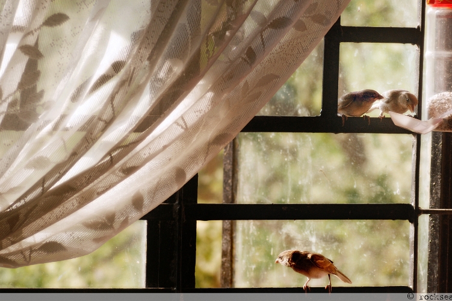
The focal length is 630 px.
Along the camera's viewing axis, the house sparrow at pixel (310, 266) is 113.9 cm out.
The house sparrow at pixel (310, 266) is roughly 6.8 cm across.
